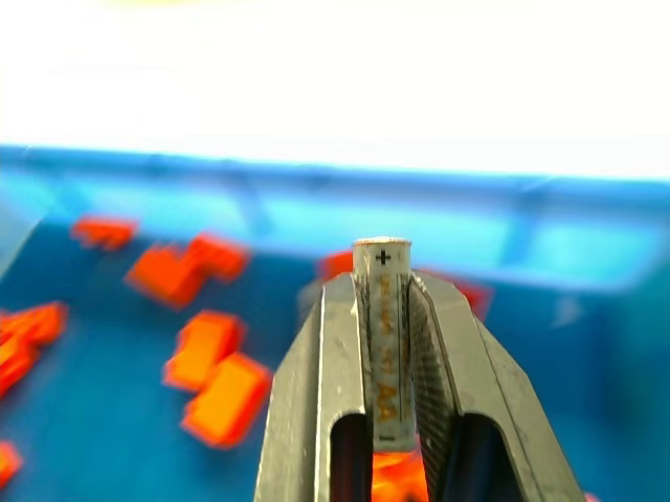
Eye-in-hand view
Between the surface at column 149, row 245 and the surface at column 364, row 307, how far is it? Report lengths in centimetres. 19.0 centimetres
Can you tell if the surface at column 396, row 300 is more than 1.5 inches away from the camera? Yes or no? Yes
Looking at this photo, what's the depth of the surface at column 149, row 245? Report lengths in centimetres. 24.2 centimetres
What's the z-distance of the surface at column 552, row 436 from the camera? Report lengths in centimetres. 5.5 centimetres
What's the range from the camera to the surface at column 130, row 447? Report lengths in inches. 7.3 inches
